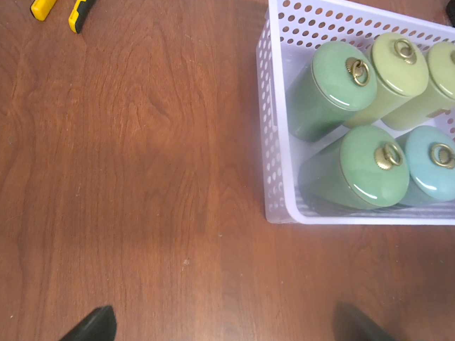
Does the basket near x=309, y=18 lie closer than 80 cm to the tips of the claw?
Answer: Yes.
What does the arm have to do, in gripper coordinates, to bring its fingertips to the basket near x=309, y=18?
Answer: 110 mm to the right, 122 mm up and 306 mm forward.
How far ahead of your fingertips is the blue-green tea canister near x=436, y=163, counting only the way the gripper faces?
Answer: 158 mm.
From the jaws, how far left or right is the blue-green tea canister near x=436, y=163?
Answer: 213 mm to the right.
